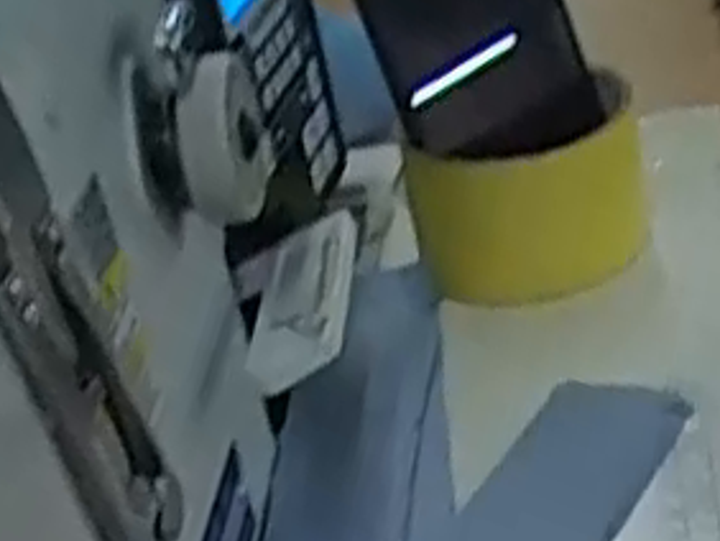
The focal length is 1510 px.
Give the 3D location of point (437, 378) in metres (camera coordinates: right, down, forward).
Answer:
(0.024, 0.034, 0.474)

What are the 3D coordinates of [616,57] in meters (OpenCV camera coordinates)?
(0.176, -0.146, 1.030)

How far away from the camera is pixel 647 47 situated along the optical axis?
0.966 metres

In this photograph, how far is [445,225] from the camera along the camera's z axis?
52.5 centimetres

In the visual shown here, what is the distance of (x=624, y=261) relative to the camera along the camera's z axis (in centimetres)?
52.4

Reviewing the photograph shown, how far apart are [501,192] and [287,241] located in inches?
4.25

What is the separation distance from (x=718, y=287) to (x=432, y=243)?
101mm

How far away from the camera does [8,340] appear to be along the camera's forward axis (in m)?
0.275

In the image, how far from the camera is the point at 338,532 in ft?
1.388

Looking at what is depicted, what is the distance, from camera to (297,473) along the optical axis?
0.434 meters

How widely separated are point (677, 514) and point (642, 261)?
0.128 meters

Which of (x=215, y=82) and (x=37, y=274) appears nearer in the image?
(x=37, y=274)

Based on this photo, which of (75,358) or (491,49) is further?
(491,49)

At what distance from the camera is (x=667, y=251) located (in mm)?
521

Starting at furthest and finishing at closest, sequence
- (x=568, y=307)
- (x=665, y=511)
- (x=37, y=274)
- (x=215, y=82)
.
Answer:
(x=568, y=307) > (x=665, y=511) > (x=215, y=82) > (x=37, y=274)

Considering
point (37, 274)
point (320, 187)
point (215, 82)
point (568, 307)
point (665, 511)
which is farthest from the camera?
point (568, 307)

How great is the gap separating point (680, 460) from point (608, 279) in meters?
0.107

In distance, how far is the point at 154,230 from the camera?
361 millimetres

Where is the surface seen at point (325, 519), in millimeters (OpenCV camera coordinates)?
(-10, 70, 426)

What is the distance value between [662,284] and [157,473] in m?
0.243

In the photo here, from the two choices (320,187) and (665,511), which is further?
(320,187)

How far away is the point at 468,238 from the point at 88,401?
25.1cm

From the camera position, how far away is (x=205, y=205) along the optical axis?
35.5cm
